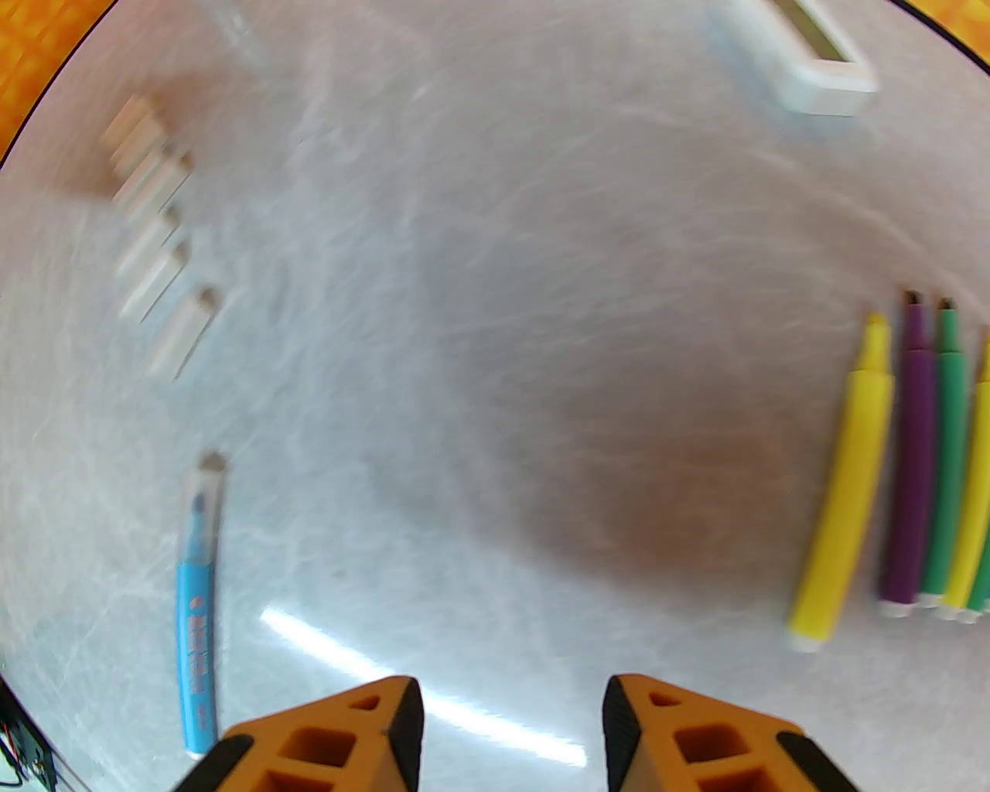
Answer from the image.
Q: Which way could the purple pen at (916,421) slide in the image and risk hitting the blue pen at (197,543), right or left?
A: left
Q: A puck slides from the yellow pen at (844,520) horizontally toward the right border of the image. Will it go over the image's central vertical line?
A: no
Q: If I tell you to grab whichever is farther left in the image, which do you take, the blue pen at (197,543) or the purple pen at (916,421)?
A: the blue pen
